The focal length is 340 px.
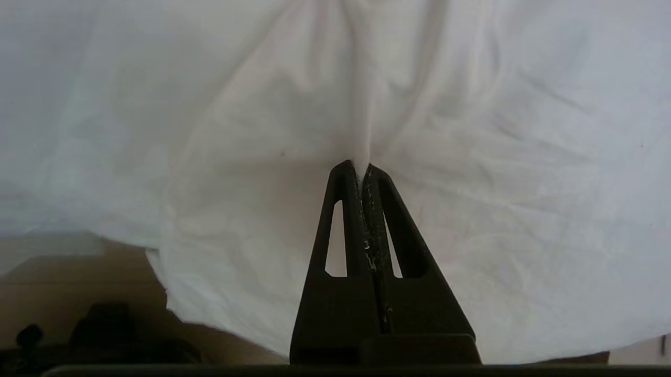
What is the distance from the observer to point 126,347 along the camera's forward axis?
1.631 feet

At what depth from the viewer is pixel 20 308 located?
565 mm

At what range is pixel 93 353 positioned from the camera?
46.7 cm

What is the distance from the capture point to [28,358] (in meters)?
0.423

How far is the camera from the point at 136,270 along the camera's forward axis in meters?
0.610

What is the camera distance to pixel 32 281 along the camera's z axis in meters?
0.551

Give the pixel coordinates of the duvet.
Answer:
(471, 157)

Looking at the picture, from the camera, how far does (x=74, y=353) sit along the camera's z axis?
0.452 meters
